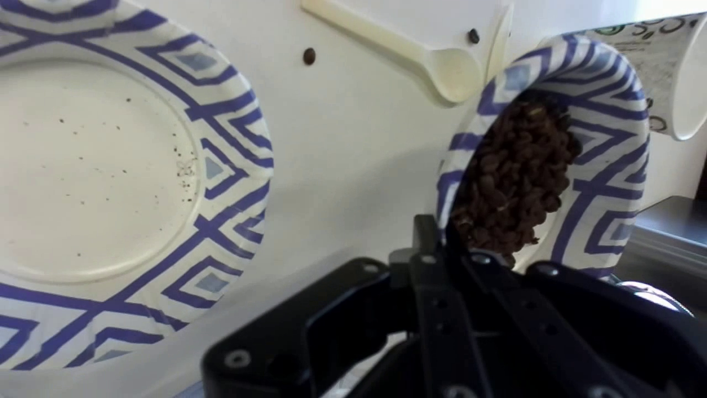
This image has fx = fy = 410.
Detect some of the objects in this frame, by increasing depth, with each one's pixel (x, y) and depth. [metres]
1. coffee bean: [489, 163]; 0.171 m
2. coffee bean: [486, 182]; 0.173 m
3. coffee bean: [535, 111]; 0.176 m
4. coffee bean: [496, 199]; 0.178 m
5. coffee bean: [481, 235]; 0.187 m
6. patterned paper plate: [136, 160]; 0.190 m
7. coffee bean: [574, 146]; 0.198 m
8. coffee bean: [551, 203]; 0.204 m
9. coffee bean: [309, 56]; 0.224 m
10. white plastic spoon: [454, 73]; 0.283 m

